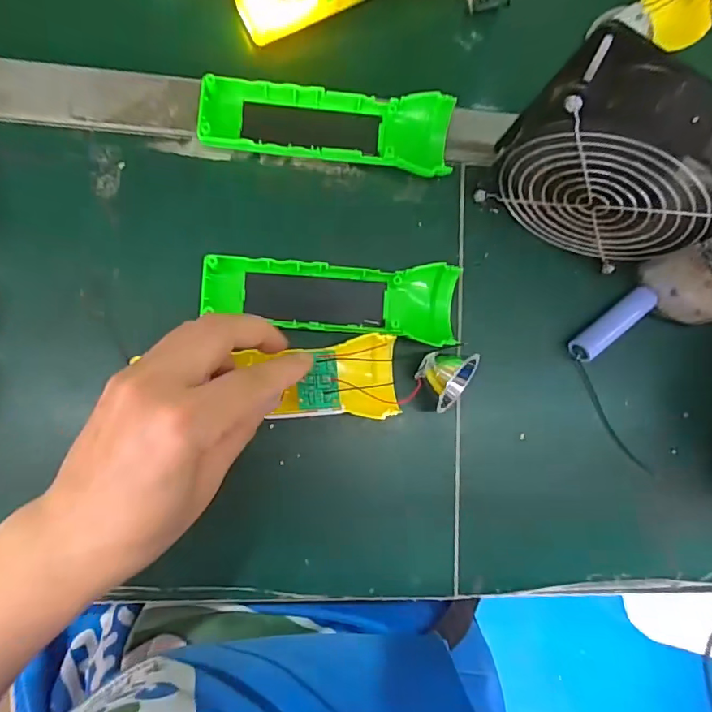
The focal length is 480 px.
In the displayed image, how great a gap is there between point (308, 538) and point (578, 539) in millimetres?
190

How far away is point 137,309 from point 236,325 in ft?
0.363

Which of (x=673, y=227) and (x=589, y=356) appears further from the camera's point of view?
(x=589, y=356)

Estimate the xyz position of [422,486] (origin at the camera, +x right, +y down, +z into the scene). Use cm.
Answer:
(4.4, 9.0, 32.7)

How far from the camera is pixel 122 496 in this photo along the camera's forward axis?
186mm

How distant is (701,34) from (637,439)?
29.6 cm

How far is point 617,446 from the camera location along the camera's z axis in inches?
13.92

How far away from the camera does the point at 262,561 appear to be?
29.6 cm

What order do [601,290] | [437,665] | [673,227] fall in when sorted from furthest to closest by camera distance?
[601,290]
[673,227]
[437,665]

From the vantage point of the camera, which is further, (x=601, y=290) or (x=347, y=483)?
(x=601, y=290)

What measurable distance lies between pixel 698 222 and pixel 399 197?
170mm

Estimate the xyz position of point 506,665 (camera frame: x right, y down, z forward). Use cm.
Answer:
(34.5, 72.2, 110.8)

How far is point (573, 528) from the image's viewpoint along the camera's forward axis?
34.3 centimetres

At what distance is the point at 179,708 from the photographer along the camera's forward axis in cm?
17.3

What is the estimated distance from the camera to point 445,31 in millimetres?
392

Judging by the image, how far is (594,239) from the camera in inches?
12.82

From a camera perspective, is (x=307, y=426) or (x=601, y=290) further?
(x=601, y=290)

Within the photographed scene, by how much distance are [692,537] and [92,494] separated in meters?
0.391

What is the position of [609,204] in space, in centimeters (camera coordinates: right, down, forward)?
(14.4, -8.5, 29.3)

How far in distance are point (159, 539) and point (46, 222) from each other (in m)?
0.214

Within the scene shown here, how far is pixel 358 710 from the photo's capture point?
20.8 centimetres

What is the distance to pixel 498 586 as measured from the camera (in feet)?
1.069

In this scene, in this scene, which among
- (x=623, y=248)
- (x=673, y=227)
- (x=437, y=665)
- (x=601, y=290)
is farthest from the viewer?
(x=601, y=290)
